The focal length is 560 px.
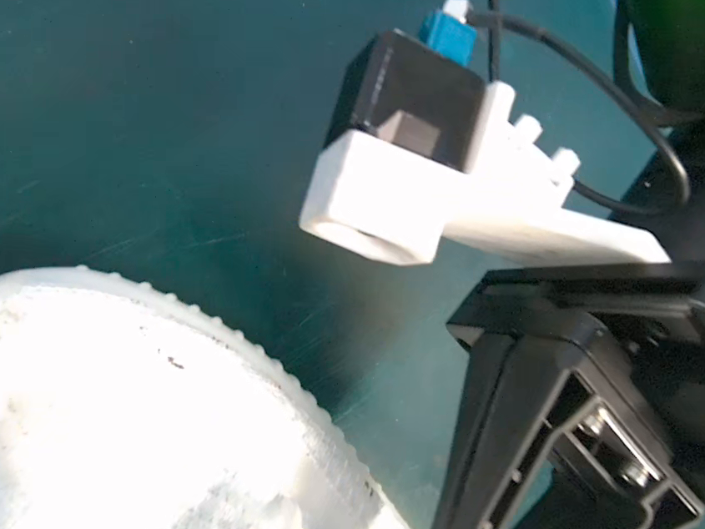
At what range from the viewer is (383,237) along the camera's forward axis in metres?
0.127

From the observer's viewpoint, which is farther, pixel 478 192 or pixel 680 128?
pixel 680 128

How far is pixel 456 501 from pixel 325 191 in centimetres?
8.2

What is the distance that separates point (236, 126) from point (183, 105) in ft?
0.069

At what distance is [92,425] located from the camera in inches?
5.23

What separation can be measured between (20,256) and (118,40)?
0.252 ft

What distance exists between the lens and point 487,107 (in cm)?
13.2

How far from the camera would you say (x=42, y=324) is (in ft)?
0.427

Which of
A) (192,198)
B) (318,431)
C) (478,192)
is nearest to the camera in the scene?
(478,192)

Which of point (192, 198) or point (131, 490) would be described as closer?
point (131, 490)

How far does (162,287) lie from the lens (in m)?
0.182

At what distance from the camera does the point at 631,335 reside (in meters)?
0.142

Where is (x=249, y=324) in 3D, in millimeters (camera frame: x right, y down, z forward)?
(-36, 21, 200)

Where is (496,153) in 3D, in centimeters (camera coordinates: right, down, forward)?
(3.5, -2.4, 13.4)

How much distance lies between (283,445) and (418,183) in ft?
0.273

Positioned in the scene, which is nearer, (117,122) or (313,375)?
(117,122)

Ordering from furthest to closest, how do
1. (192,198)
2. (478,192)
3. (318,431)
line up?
(192,198) → (318,431) → (478,192)

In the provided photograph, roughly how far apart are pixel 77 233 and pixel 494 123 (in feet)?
0.404

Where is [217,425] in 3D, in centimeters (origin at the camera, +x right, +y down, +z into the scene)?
(-3.6, 4.1, 15.2)

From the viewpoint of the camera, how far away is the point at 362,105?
0.414 feet

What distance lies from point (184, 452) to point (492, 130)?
108mm

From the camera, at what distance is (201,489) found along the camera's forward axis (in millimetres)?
147

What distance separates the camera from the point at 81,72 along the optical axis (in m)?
0.180
